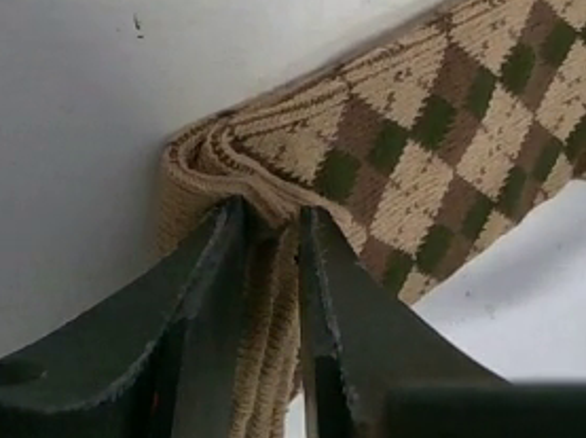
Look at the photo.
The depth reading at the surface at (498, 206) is 0.210m.
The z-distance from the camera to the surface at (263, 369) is 0.164m.
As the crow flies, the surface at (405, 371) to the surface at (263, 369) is 0.087m.
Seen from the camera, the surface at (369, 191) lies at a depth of 0.175m.
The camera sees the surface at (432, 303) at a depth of 0.239m.
